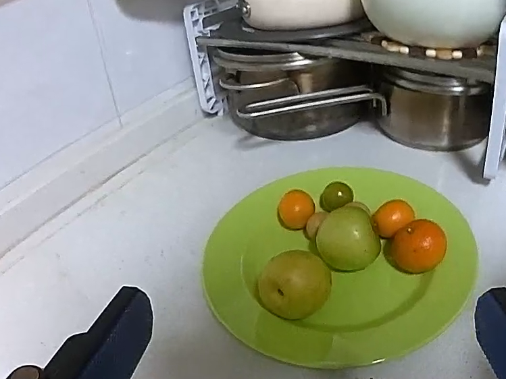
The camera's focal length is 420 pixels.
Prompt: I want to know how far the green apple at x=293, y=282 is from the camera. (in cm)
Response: 27

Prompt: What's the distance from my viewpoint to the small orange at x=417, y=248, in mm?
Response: 296

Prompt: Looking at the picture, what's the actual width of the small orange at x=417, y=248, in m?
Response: 0.04

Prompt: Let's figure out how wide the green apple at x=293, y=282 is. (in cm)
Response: 5

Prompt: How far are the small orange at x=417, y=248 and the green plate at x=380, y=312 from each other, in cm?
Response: 5

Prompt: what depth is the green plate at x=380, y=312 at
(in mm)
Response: 284

